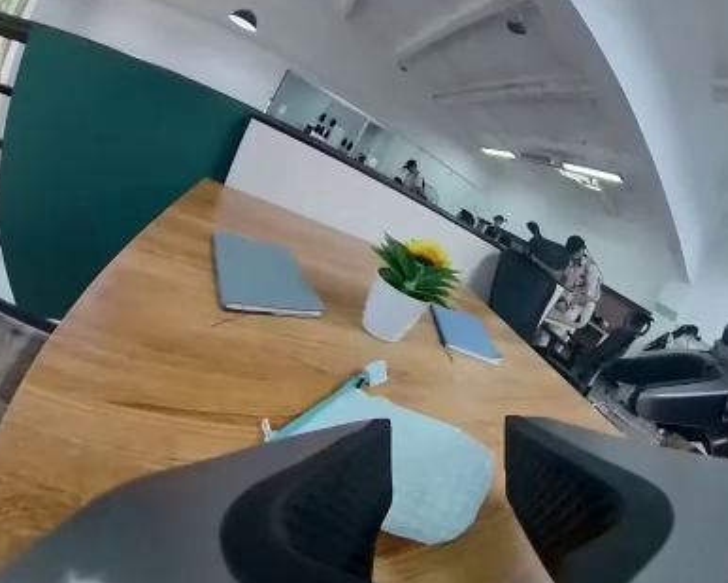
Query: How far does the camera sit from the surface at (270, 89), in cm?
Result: 469.1 centimeters
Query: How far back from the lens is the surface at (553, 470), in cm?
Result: 6.0 centimeters
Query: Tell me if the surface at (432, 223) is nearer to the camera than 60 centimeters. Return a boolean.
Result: False
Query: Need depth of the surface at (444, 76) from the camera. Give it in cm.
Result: 447.3 centimeters
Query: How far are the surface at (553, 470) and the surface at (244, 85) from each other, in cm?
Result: 626.1 centimeters
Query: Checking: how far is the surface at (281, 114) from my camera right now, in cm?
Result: 513.8 centimeters
